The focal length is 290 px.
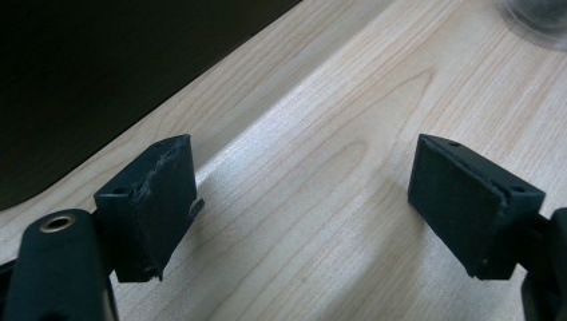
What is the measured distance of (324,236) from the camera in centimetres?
9.7

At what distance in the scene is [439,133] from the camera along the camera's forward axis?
11.4 centimetres

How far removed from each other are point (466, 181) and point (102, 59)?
10.5 cm

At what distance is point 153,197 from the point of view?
0.069 meters

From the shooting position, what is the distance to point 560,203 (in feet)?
0.336

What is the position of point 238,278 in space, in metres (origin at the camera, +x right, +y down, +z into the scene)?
(-0.014, 0.037, 0.091)

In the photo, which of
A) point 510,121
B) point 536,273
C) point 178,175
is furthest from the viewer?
point 510,121

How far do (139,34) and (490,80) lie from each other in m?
0.139

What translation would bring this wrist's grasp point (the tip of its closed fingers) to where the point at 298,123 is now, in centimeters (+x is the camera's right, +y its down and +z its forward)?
(0.1, -1.0, 0.7)

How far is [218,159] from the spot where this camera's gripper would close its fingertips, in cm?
2.9

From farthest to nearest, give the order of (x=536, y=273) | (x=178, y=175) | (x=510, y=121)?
(x=510, y=121) > (x=178, y=175) > (x=536, y=273)

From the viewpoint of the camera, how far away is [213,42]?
0.115m

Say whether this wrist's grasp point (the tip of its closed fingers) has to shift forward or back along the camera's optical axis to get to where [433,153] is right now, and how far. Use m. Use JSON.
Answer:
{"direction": "back", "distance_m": 0.026}

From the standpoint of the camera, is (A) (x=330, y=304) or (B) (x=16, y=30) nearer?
(B) (x=16, y=30)

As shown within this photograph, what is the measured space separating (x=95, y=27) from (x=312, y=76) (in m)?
0.079

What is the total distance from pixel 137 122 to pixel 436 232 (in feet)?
0.366

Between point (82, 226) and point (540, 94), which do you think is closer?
point (82, 226)

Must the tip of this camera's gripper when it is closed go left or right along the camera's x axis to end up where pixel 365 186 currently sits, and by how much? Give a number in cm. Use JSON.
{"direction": "right", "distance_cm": 2.5}

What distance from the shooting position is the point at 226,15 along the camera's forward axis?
0.111 m

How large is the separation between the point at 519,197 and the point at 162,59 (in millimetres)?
110

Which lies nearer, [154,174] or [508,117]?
[154,174]

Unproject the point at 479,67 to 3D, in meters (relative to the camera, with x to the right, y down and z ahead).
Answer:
(0.087, -0.042, 0.128)

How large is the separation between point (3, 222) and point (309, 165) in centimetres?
10.6

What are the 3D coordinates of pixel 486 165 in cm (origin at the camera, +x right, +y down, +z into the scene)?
(5.1, 0.1, 7.2)

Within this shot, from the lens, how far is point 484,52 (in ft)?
0.434

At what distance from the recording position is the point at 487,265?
0.067 meters

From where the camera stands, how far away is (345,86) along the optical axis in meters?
0.123
